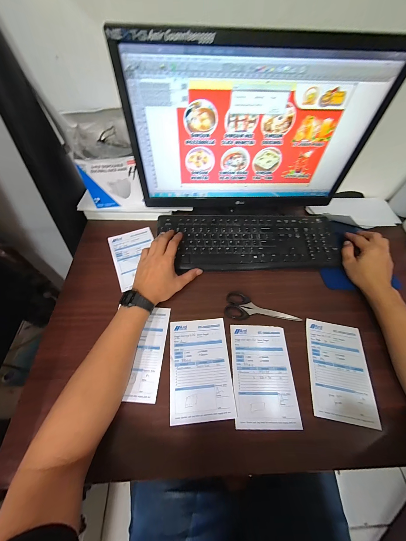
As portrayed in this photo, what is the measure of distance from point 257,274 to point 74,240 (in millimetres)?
499

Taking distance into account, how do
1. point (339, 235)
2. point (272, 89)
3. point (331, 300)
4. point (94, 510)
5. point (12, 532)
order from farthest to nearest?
point (94, 510)
point (339, 235)
point (331, 300)
point (272, 89)
point (12, 532)

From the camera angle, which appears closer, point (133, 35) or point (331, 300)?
point (133, 35)

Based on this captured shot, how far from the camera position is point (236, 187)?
1.459 feet

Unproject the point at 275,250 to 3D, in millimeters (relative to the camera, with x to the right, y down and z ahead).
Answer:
(173, -47, 480)

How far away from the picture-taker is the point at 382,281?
418 millimetres

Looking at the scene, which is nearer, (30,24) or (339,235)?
(30,24)

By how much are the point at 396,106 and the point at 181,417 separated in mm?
855

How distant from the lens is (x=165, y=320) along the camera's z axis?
402 mm

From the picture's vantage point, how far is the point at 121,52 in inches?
10.74

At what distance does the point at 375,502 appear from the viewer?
786 mm

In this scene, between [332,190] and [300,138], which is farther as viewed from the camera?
[332,190]

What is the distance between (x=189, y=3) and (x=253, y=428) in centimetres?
71.9

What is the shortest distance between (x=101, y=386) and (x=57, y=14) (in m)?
0.569

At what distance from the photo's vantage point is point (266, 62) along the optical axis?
288 millimetres

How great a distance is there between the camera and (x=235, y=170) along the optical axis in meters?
0.413

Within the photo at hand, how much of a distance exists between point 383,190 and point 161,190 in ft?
2.153

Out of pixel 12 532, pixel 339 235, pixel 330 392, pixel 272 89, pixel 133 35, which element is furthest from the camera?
pixel 339 235

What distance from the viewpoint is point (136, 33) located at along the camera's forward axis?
25.7 cm

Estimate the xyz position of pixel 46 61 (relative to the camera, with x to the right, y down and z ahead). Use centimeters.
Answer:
(-26.8, -35.6, 34.6)

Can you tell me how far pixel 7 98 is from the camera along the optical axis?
0.354m

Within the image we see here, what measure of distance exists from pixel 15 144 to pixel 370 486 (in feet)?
5.185

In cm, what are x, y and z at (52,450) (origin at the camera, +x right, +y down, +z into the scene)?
(-17.3, 20.8, 23.4)
